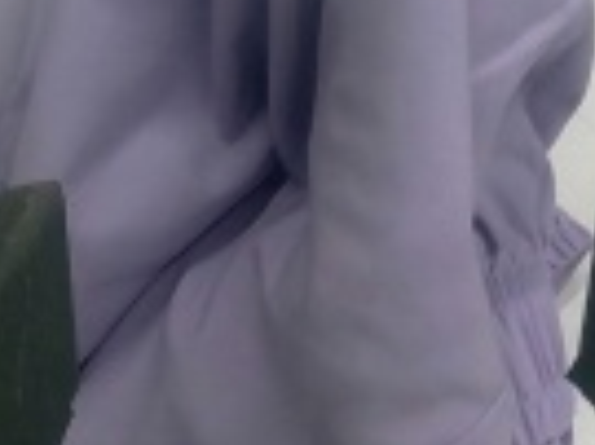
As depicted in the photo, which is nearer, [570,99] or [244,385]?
[244,385]

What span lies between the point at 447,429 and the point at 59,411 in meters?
0.068

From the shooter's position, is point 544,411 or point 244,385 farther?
point 544,411

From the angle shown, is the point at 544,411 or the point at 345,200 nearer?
the point at 345,200

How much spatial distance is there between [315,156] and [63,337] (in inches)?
2.32

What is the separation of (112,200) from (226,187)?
2.3 centimetres

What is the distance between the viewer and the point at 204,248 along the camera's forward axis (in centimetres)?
19.2

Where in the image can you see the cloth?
(297, 231)

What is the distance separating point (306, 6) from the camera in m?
0.164

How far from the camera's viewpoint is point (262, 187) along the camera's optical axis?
0.197 meters

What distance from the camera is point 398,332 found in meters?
0.145

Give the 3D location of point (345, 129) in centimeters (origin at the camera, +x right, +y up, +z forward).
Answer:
(0.7, 1.4, 14.6)

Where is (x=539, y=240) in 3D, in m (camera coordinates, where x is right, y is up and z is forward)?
(0.051, -0.004, 0.203)

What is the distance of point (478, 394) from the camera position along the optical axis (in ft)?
0.495

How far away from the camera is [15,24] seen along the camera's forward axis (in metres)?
0.222

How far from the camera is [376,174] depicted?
144 millimetres

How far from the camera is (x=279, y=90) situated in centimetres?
17.9

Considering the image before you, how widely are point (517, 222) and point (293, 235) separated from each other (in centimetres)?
5.2
